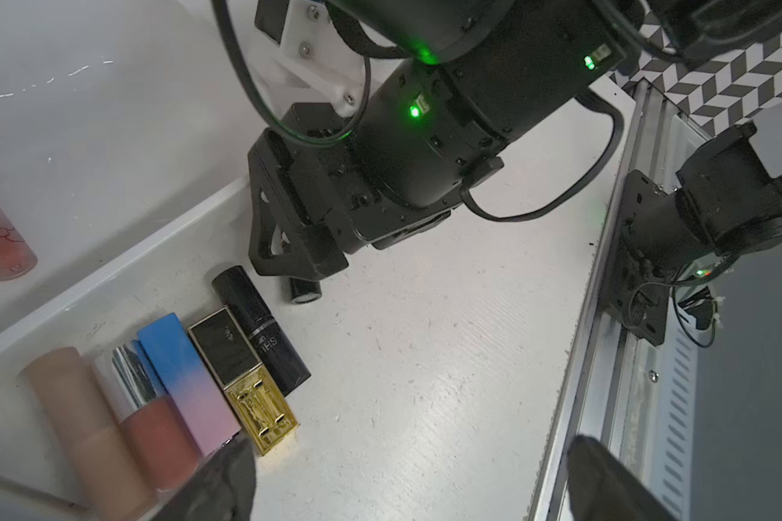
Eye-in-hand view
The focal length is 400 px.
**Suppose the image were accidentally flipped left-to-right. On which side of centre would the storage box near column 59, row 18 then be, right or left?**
right

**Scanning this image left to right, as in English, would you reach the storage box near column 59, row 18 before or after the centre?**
before

